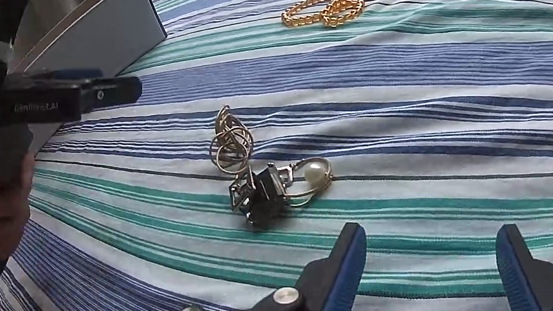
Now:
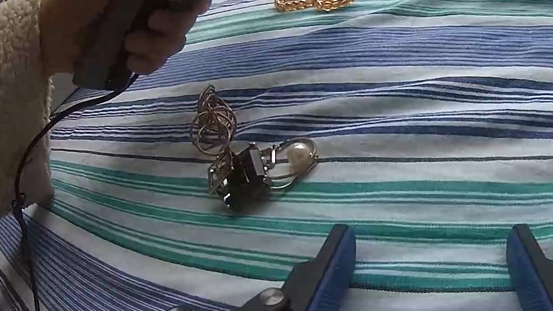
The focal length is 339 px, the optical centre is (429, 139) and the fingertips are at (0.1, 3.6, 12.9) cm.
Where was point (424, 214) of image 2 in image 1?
[431, 228]
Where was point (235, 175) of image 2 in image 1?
[256, 193]
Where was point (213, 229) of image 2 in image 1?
[237, 244]
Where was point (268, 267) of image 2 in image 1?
[291, 278]
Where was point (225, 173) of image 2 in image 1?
[247, 192]
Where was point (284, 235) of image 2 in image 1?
[304, 249]
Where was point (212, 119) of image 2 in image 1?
[230, 139]
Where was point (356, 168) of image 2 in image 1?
[369, 186]
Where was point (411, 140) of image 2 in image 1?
[418, 160]
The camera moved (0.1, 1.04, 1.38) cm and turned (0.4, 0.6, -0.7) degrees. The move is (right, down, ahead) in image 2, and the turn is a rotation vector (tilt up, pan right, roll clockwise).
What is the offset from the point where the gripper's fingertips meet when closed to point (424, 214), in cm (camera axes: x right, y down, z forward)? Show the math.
In image 1: (431, 228)
Lens distortion: small
Corrected for the turn = (431, 228) rotated by (-0.4, -0.6, 0.7) degrees = (426, 231)
Shift in y = 231 - 214 = 17 px
Pixels from centre = 231 - 139 = 92 px
Depth = (focal length · move down - pixels from centre · move ahead) / shift = (339 · 1.04 - 92 · 1.38) / 17 = (352.56 - 126.96) / 17 = 225.6 / 17 = 13.3 cm
Right of the camera = (x - centre x) · depth / focal length = (424 - 429) · 13.3 / 339 = -0.2 cm
Down from the camera = (y - centre y) · depth / focal length = (214 - 139) · 13.3 / 339 = 2.9 cm
From the fingertips = (right, down, depth) - fingertips = (-0.2, 2.9, 13.3) - (0.1, 3.6, 12.9) = (-0.3, -0.7, 0.4) cm
Between the fingers? maybe
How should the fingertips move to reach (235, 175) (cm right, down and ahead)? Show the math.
In image 1: (256, 193)
Lens distortion: too large to triangulate
Depth by eye ≈ 13.4 cm
Right of the camera ≈ -8.8 cm
Down from the camera ≈ 1.6 cm
From the fingertips = (right, down, depth) - fingertips = (-8.8, 1.6, 13.4) - (0.1, 3.6, 12.9) = (-8.9, -2.0, 0.5) cm
Between the fingers? no
